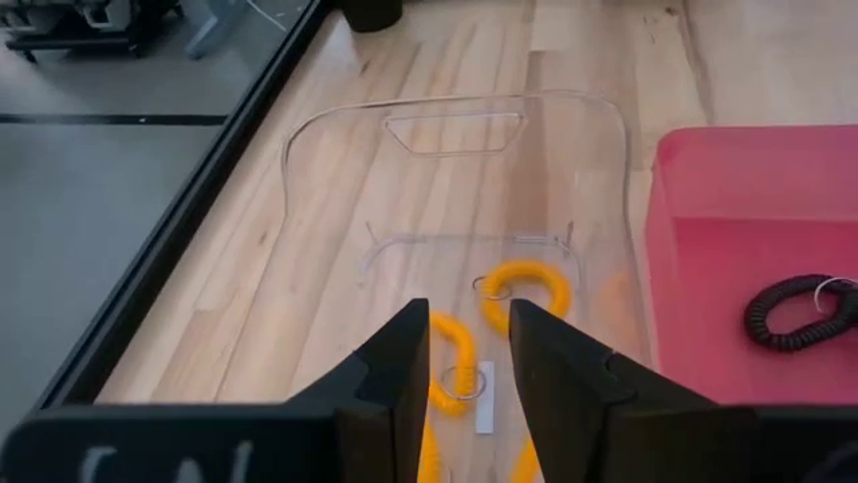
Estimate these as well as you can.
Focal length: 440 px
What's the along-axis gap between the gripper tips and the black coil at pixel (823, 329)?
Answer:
10 cm
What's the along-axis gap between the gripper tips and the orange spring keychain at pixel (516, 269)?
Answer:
16 cm
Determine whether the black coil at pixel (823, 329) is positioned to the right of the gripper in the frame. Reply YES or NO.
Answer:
YES
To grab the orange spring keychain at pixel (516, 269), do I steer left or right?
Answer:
Right
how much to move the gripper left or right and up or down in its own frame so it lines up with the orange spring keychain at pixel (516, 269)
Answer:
4 cm to the right and 5 cm down
